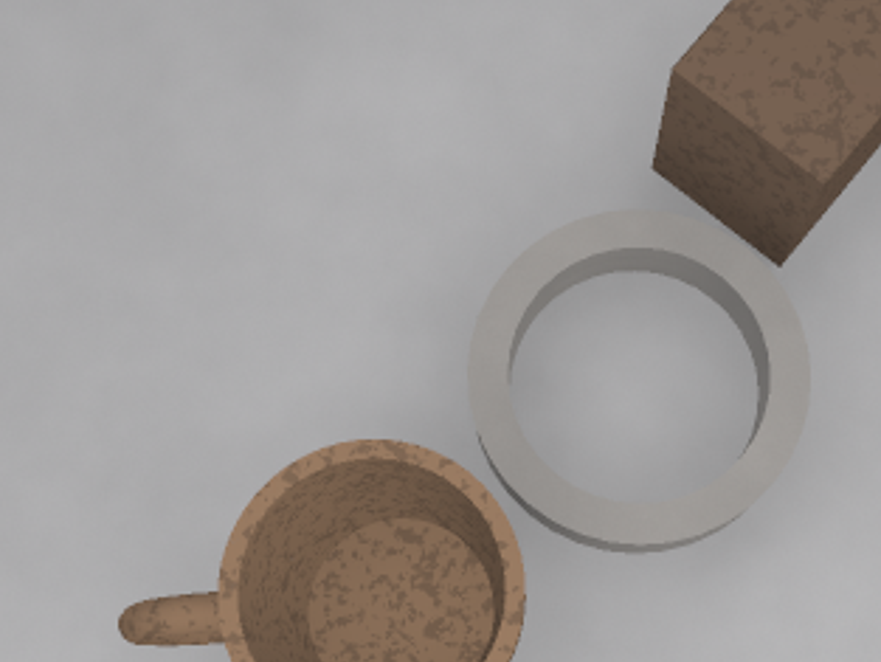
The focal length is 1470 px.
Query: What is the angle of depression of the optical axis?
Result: About 75°.
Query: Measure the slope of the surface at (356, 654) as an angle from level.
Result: About 0°.
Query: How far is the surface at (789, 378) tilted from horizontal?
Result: About 0°.
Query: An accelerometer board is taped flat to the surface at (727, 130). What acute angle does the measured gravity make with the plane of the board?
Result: About 1°.
